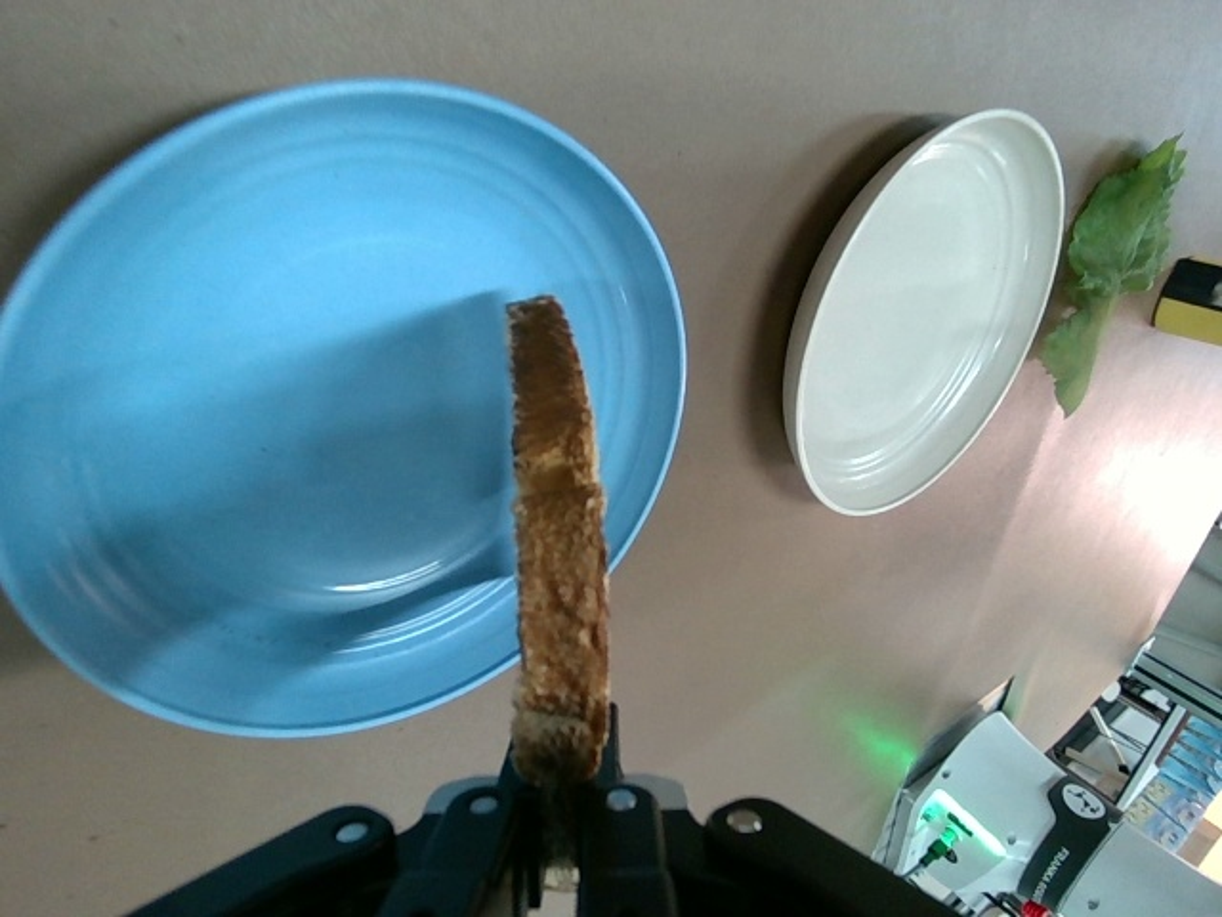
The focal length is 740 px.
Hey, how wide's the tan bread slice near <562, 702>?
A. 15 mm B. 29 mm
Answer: A.
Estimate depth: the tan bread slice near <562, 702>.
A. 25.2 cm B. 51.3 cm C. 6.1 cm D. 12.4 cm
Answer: D.
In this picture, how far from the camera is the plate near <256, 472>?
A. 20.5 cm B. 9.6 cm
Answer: A.
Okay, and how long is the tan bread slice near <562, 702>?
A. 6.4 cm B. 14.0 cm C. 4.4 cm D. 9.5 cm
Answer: D.
